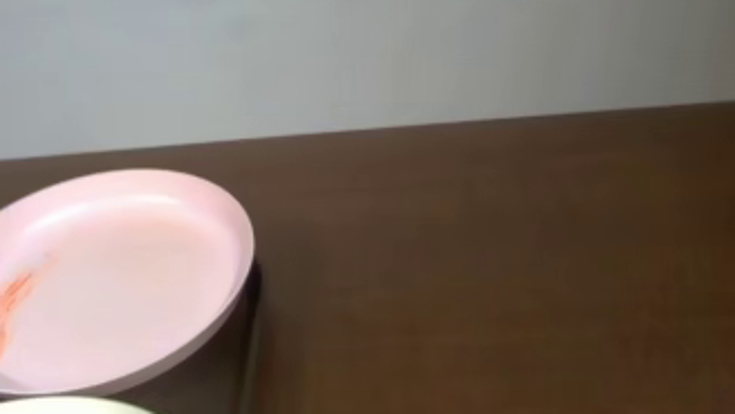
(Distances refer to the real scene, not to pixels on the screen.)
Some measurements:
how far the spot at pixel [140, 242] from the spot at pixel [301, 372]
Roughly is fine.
0.16 meters

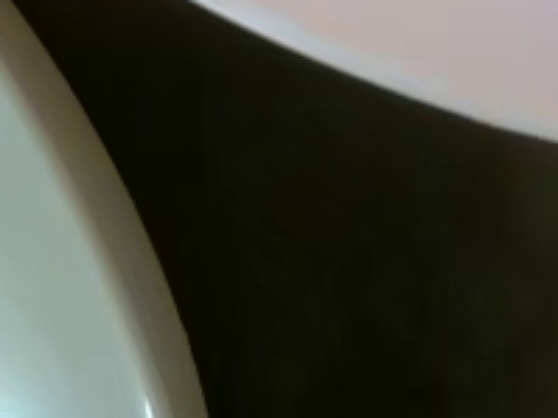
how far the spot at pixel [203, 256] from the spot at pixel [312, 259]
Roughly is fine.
0.01 meters

